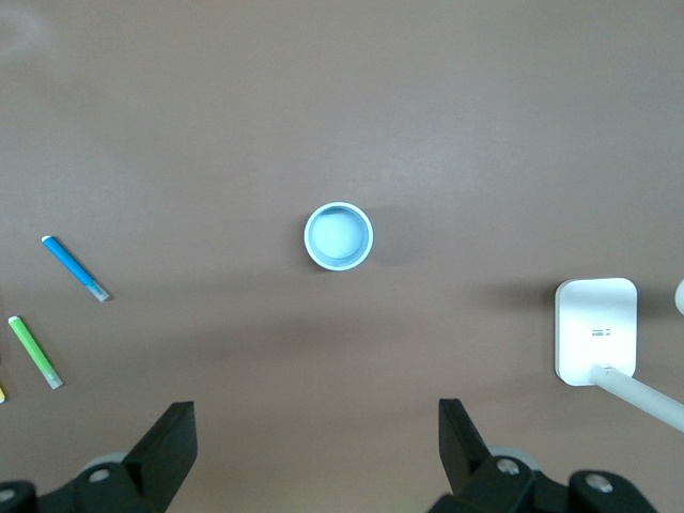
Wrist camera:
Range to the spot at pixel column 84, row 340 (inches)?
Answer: around 26 inches
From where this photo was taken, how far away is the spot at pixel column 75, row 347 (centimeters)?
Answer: around 66 centimeters
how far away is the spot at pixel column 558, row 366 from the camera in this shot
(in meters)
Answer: around 0.64 meters
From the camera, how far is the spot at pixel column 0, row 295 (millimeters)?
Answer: around 653 millimeters
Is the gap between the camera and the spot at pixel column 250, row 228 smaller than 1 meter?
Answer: yep
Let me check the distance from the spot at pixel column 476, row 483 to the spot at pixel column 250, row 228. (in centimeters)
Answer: around 57 centimeters
